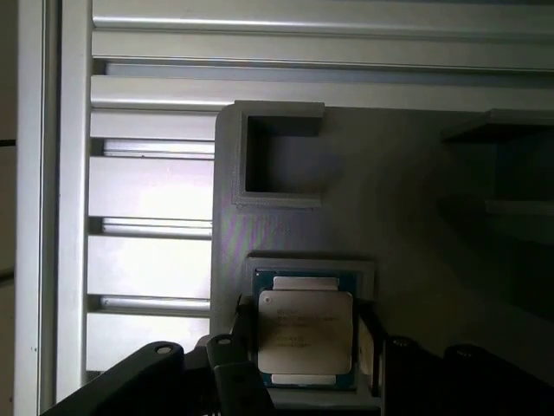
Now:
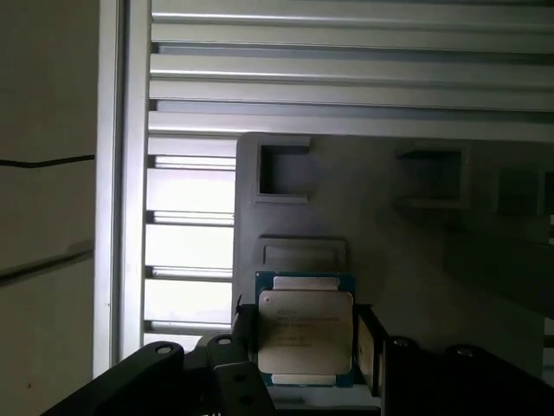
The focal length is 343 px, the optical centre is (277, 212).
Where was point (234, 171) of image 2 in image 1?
[212, 160]
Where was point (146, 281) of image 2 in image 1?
[89, 315]
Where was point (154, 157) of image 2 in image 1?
[103, 141]
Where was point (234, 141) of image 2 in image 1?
[212, 118]
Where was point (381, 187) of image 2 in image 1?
[421, 185]
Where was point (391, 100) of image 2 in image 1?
[435, 61]
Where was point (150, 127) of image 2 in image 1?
[93, 99]
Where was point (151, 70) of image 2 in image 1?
[95, 17]
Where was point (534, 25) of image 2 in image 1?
out of view
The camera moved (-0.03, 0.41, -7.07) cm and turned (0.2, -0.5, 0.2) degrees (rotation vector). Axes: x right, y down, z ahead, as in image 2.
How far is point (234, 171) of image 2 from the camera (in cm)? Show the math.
In image 1: (212, 160)
Lens distortion: small
Without the rotation = (212, 160) rotated by (-0.2, 0.5, -0.2) degrees = (215, 162)
Shift in x = 215 − 234 = -19 px
Pixels from centre = 215 − 277 = -62 px
Depth = (focal length × move right − pixels from centre × move ahead) / shift = (343 × (-0.03) − (-62) × (-7.07)) / (-19) = (-10.29 − 438.34) / (-19) = -448.63 / (-19) = 23.6 cm
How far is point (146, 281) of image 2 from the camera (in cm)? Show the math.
In image 1: (89, 315)
Lens distortion: small
Without the rotation = (89, 315) rotated by (-0.2, 0.5, -0.2) degrees = (93, 316)
Shift in x = 93 − 146 = -53 px
Pixels from centre = 93 − 277 = -184 px
Depth = (focal length × move right − pixels from centre × move ahead) / shift = (343 × (-0.03) − (-184) × (-7.07)) / (-53) = (-10.29 − 1300.88) / (-53) = -1311.17 / (-53) = 24.7 cm
